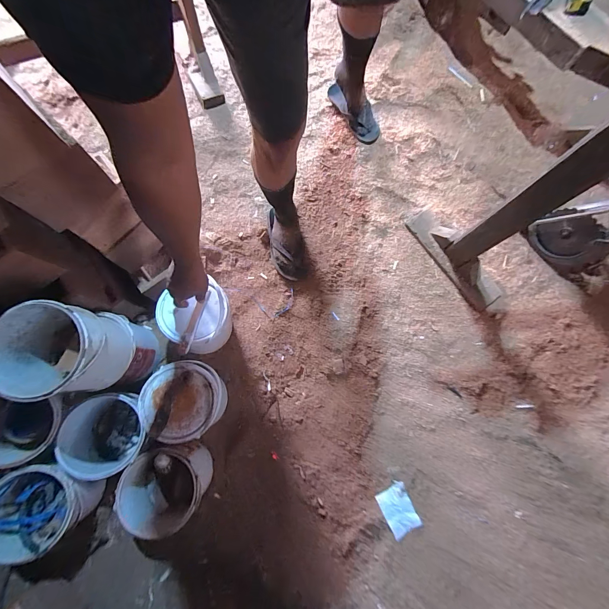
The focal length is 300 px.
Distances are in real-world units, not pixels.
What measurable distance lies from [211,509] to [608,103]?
1.916 m

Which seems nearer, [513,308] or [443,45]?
[513,308]

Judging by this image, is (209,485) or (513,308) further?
(513,308)

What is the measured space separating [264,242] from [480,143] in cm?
93.4

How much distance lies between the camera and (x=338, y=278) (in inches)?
40.95

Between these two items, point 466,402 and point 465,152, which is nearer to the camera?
point 466,402

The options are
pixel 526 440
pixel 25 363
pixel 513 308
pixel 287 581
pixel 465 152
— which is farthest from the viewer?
pixel 465 152

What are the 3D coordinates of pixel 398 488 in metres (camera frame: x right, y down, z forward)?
(0.274, 0.537, 0.868)

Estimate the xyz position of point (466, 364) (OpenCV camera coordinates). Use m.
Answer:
(0.534, 0.197, 0.979)

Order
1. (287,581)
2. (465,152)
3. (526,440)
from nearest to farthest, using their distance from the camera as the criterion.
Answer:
1. (287,581)
2. (526,440)
3. (465,152)

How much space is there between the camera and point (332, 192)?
43.76 inches

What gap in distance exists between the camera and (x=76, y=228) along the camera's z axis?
611 millimetres

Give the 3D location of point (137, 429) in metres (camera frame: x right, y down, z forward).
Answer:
(-0.472, 0.351, 0.837)

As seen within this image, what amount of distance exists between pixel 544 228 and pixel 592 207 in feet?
0.434

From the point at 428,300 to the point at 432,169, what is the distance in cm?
51.7

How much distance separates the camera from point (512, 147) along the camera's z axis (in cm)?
114.8

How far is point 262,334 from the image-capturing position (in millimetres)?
973

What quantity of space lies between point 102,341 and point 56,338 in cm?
16.7

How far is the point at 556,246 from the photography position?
102.2 centimetres

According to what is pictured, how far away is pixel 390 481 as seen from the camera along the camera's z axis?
874 millimetres

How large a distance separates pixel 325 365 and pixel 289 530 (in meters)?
0.466

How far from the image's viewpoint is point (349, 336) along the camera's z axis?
996 millimetres

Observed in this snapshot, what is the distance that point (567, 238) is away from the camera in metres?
0.995
